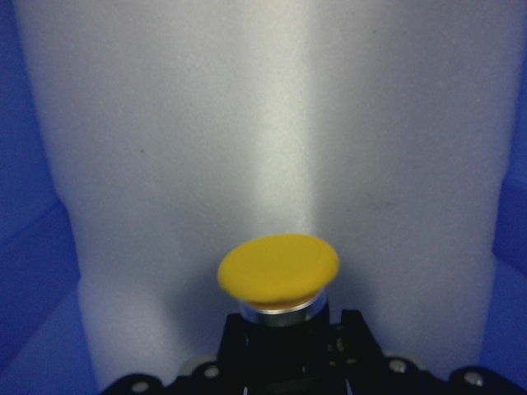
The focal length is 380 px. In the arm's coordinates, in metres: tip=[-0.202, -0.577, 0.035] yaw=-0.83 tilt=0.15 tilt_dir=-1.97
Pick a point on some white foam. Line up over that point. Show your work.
White foam: at (209, 127)
Spot straight below the gripper: (291, 325)
Error right in the image ≈ -0.030 m
Error up in the image ≈ 0.087 m
Image right, in the arm's axes = (cos(yaw), sin(yaw)) = (cos(-0.83), sin(-0.83)) = (0.675, -0.738)
Image up, in the arm's axes = (-sin(yaw), cos(yaw)) = (0.738, 0.675)
Move = error right · image right + error up · image up = -0.030 · (0.675, -0.738) + 0.087 · (0.738, 0.675) = (0.044, 0.081) m
New position = tip + move = (-0.202, -0.577) + (0.044, 0.081) = (-0.158, -0.496) m
Length of the move = √(0.044² + 0.081²) = 0.092 m
Lined up already (within 0.02 m)? 0.092 ≥ 0.02, so no
